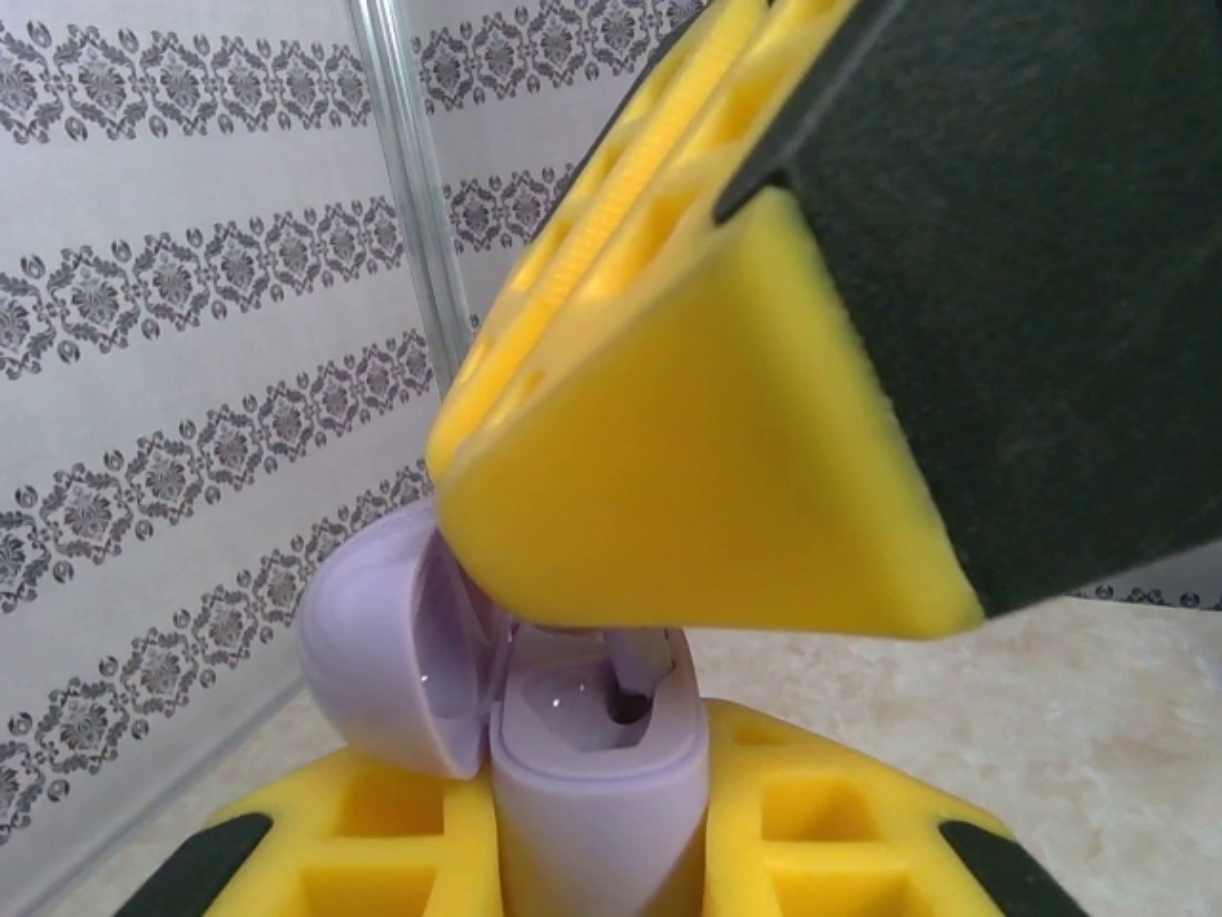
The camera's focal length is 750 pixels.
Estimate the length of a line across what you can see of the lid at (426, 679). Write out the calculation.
True size: about 2.3 cm
Opposite edges: (338, 551), (482, 760)
Size in pixels = sqrt((482 - 338)^2 + (760 - 551)^2) = 254 px
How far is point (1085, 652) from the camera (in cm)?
52.8
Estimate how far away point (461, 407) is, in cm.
7.8
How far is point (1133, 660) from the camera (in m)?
0.515
